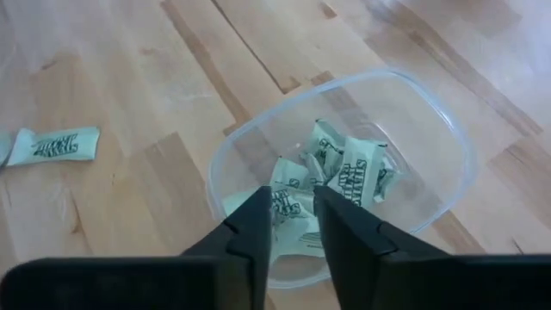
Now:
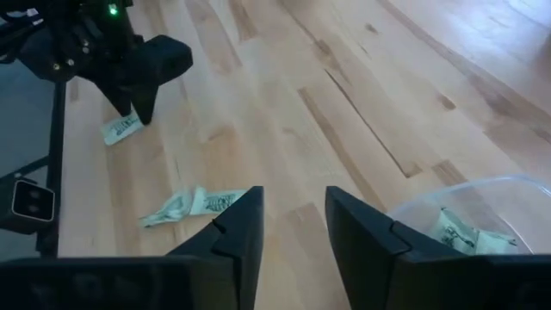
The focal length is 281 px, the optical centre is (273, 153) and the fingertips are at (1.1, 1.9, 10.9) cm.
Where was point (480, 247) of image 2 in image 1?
[348, 152]
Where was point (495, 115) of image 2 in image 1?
[375, 22]
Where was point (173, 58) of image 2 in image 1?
out of view
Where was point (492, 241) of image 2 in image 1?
[361, 145]
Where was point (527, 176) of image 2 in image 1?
[395, 71]
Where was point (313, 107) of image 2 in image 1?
[180, 22]
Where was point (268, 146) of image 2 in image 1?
[121, 72]
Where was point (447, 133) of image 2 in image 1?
[327, 42]
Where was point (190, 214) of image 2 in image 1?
[7, 165]
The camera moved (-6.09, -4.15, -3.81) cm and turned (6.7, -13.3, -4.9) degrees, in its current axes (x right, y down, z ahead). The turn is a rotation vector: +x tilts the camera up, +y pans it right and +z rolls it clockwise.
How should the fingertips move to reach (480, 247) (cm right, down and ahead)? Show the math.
Same point in image 1: (348, 152)
Lens distortion: small
With the camera's turn undone = (348, 152) rotated by (-6.7, 13.3, 4.9) degrees = (423, 197)
Disparity in x = 423 - 480 = -57 px
Pixels from centre = 423 - 273 = 150 px
Depth = (focal length * move right - pixels from centre * move ahead) / disparity = (281 * (-6.09) - 150 * (-3.81)) / (-57) = (-1711.29 - (-571.5)) / (-57) = -1139.79 / (-57) = 20.0 cm
Right of the camera ≈ 15.0 cm
Down from the camera ≈ 6.8 cm
Offset = (right, down, depth) - fingertips = (15.0, 6.8, 20.0) - (1.1, 1.9, 10.9) = (13.9, 4.9, 9.1) cm
Would closing now pinch that exact spot? no
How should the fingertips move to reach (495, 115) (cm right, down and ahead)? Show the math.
Same point in image 1: (375, 22)
Lens distortion: small
With the camera's turn undone = (375, 22) rotated by (-6.7, 13.3, 4.9) degrees = (461, 59)
Disparity in y = 59 - 115 = -56 px
Pixels from centre = 59 - 153 = -94 px
Depth = (focal length * move down - pixels from centre * move ahead) / disparity = (281 * (-4.15) - (-94) * (-3.81)) / (-56) = (-1166.15 - 358.14) / (-56) = -1524.29 / (-56) = 27.2 cm
Right of the camera ≈ 21.8 cm
Down from the camera ≈ -3.7 cm
Offset = (right, down, depth) - fingertips = (21.8, -3.7, 27.2) - (1.1, 1.9, 10.9) = (20.7, -5.6, 16.3) cm
Would closing now pinch that exact spot? no
